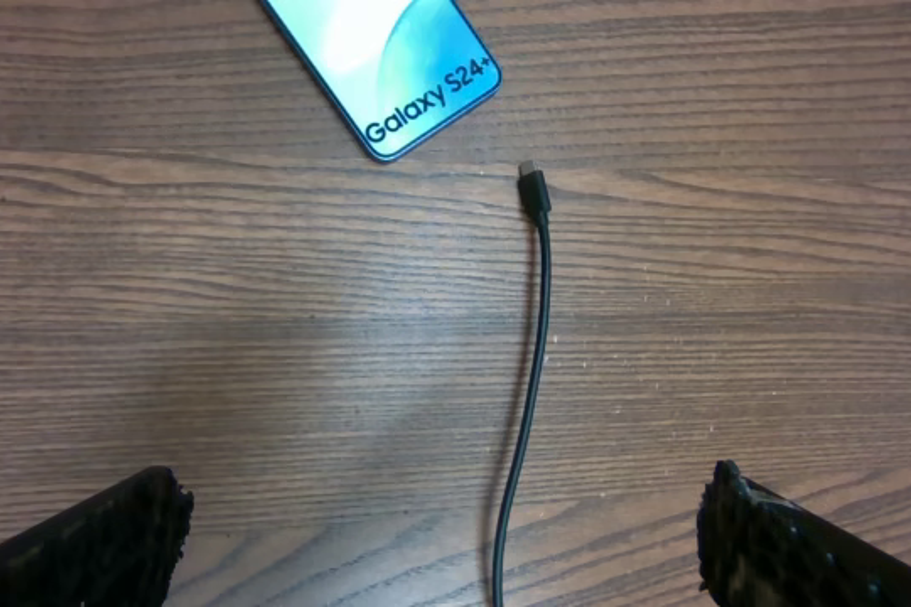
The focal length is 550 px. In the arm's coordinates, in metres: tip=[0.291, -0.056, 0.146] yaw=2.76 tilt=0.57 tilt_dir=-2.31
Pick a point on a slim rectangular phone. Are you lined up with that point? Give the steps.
Slim rectangular phone: at (393, 53)
Where the gripper would land: (371, 401)
Gap right in the image: about 0.005 m
Gap up in the image: about 0.158 m
Image right, in the arm's axes = (cos(yaw), sin(yaw)) = (cos(2.76), sin(2.76)) = (-0.928, 0.372)
Image up, in the arm's axes = (-sin(yaw), cos(yaw)) = (-0.372, -0.928)
Move = gap right * image right + gap up * image up = 0.005 * (-0.928, 0.372) + 0.158 * (-0.372, -0.928) = (-0.063, -0.145) m
New position = tip + move = (0.291, -0.056) + (-0.063, -0.145) = (0.228, -0.201) m
Length of the move = sqrt((-0.063)^2 + (-0.145)^2) = 0.158 m
Lined up (within 0.02 m)? 0.158 >= 0.02, so no
